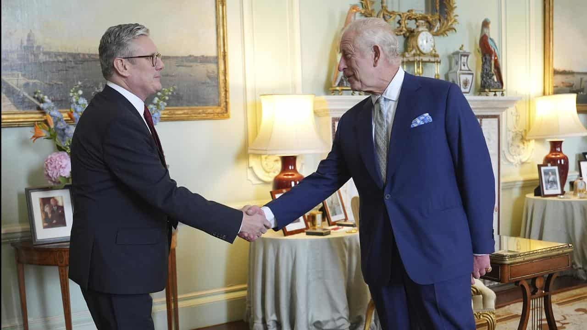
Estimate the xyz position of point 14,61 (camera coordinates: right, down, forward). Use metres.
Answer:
(-1.86, -0.69, 3.77)

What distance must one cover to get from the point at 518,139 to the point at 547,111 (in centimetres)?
41

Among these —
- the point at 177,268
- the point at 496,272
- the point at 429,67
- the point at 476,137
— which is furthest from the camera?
the point at 429,67

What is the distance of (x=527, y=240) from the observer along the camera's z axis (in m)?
3.86

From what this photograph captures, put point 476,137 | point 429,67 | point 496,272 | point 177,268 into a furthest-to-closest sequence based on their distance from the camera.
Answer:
1. point 429,67
2. point 177,268
3. point 496,272
4. point 476,137

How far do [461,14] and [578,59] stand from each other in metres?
1.84

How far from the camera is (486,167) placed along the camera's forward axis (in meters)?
2.25

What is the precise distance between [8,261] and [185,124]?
5.05 ft

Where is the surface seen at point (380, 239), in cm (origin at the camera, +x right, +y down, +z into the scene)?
(36, 30, 232)

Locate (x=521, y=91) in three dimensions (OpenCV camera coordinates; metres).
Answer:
(2.43, -0.78, 6.02)

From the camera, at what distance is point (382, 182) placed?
231 cm

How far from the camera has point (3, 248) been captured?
3.83 m

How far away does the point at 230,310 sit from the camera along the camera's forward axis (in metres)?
4.54

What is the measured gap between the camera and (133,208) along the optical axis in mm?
2221

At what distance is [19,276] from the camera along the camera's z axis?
141 inches

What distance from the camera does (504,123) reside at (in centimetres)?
588

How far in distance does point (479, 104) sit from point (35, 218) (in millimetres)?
3900

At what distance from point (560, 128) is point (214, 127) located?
138 inches

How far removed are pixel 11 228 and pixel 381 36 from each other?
112 inches

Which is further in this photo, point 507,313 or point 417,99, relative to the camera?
point 507,313

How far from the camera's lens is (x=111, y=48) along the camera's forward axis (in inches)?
90.7

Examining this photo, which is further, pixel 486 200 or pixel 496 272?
pixel 496 272

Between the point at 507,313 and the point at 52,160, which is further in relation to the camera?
the point at 507,313
